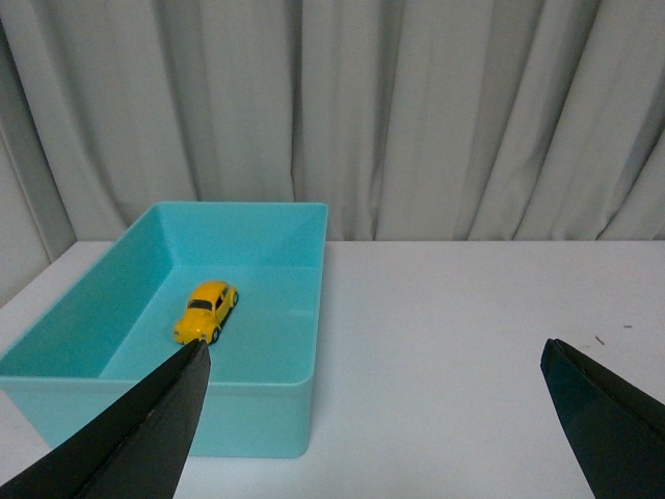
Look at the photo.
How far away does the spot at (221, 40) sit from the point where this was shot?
~0.513 m

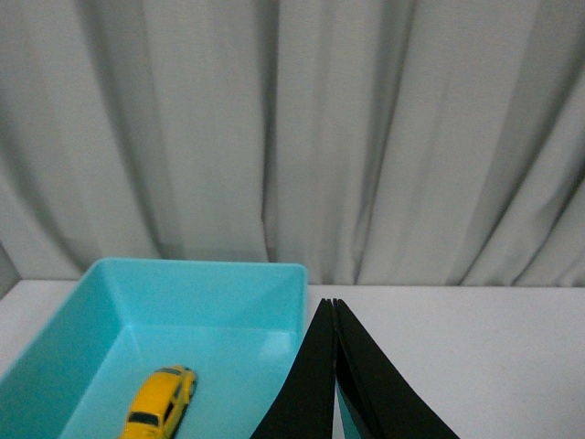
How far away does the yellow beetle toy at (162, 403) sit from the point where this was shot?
~0.335 m

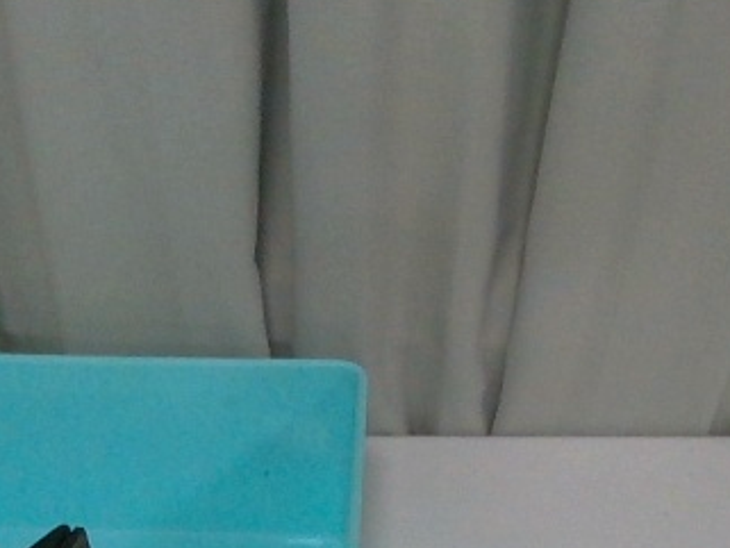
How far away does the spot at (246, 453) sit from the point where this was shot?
~0.428 m

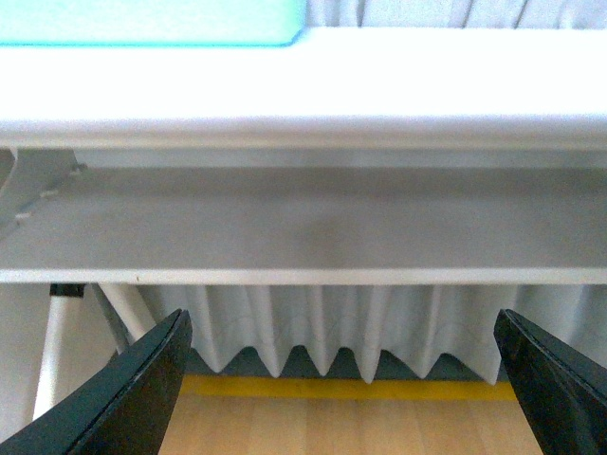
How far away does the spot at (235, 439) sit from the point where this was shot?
~0.773 m

